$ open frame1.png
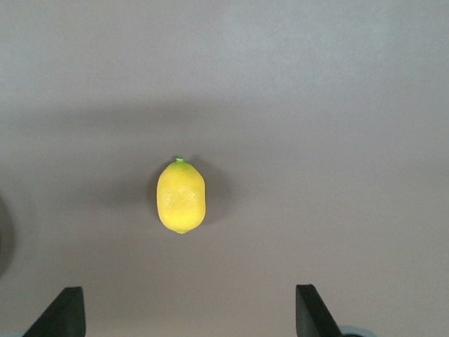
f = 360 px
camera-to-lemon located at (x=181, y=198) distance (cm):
41.5
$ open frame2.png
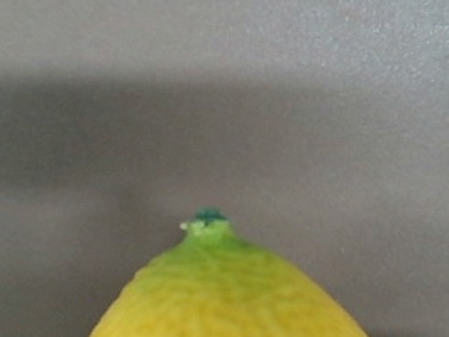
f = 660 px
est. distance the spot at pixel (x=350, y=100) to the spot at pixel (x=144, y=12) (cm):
5.8
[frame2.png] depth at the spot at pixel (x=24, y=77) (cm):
17.9
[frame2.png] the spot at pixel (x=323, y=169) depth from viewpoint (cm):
17.6
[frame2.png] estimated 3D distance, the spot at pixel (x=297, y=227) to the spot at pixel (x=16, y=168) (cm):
7.7
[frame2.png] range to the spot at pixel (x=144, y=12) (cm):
17.4
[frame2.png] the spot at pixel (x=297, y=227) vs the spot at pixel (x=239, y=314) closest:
spot at pixel (x=239, y=314)
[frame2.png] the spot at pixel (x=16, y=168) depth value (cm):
18.3
